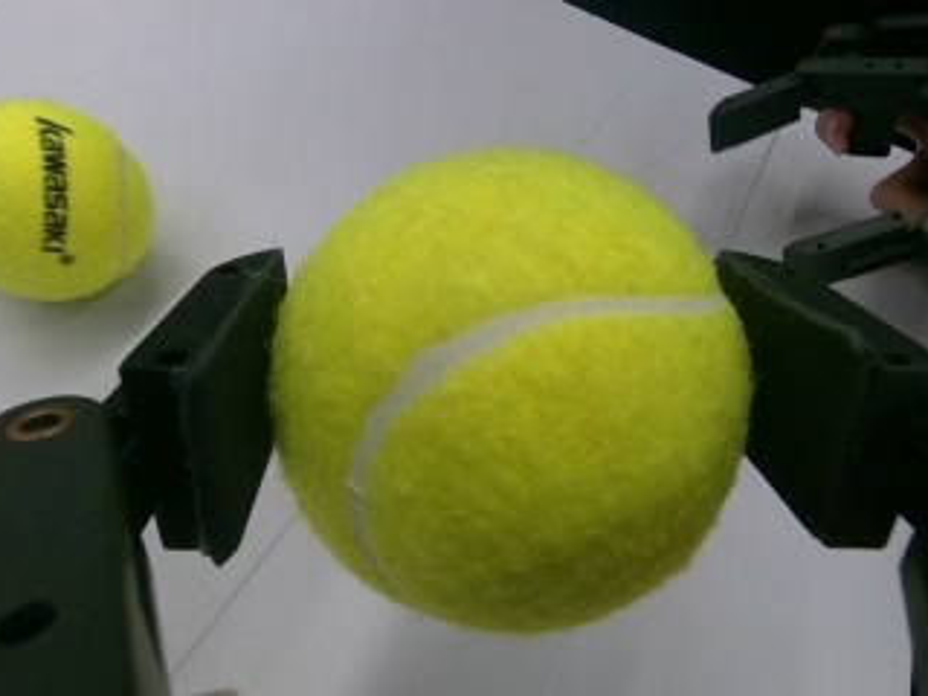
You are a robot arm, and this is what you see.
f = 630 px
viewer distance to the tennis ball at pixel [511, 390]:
7.4 centimetres
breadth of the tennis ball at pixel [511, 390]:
6.7 centimetres
